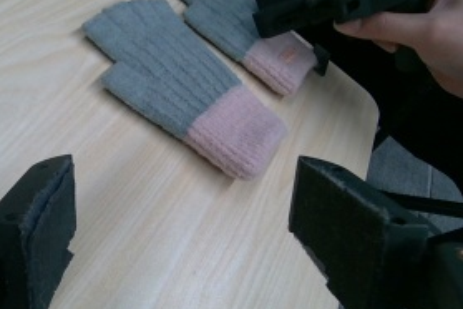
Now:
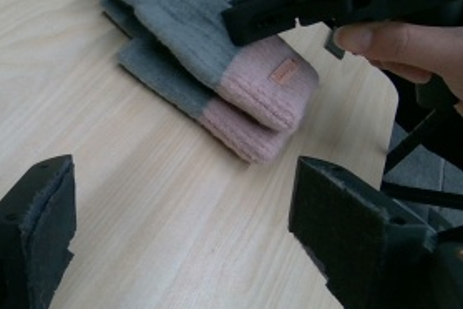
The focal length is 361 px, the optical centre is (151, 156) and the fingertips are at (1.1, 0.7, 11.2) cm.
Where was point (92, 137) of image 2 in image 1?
[77, 158]
